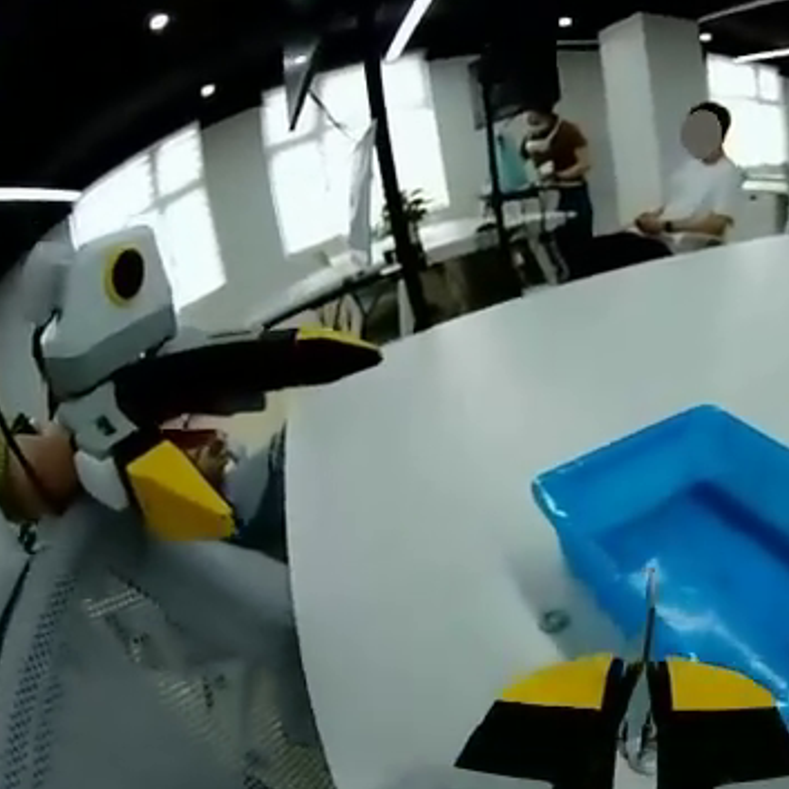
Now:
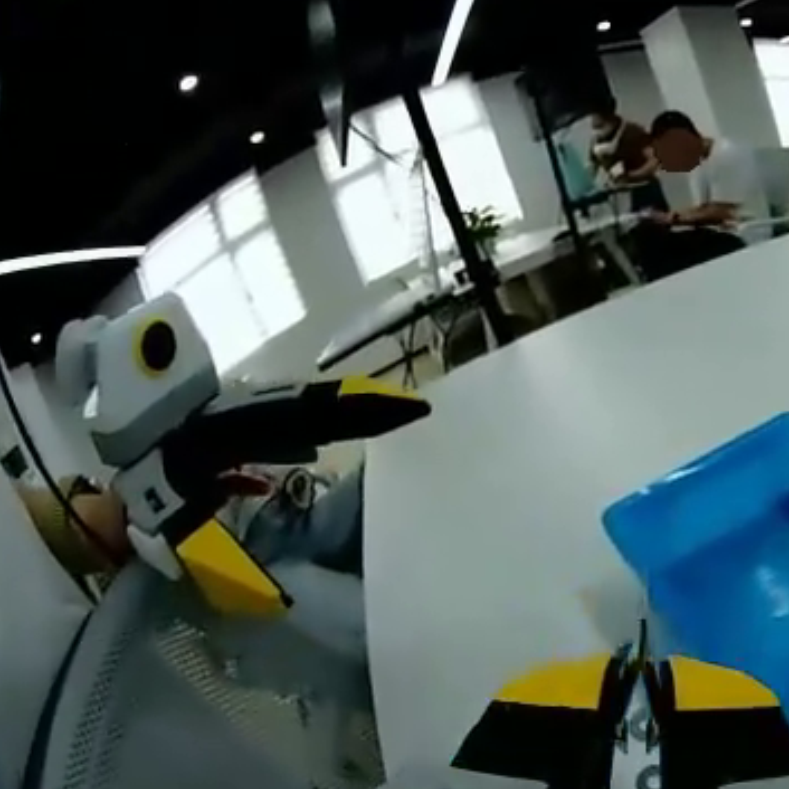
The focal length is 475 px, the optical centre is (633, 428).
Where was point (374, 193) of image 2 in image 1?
[310, 162]
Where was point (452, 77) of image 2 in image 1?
[407, 52]
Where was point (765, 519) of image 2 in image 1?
[677, 501]
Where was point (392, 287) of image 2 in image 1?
[314, 261]
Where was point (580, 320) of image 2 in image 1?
[507, 309]
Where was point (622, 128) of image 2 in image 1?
[557, 127]
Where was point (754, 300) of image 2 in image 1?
[673, 307]
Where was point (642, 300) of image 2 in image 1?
[567, 295]
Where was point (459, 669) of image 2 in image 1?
[388, 628]
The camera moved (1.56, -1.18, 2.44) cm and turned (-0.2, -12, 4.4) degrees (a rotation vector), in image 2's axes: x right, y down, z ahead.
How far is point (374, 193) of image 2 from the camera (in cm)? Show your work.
In image 1: (310, 162)
Lens distortion: too large to triangulate
Depth by eye: about 337.5 cm
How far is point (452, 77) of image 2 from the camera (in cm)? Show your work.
In image 1: (407, 52)
Lens distortion: too large to triangulate
Depth by eye: about 325.3 cm
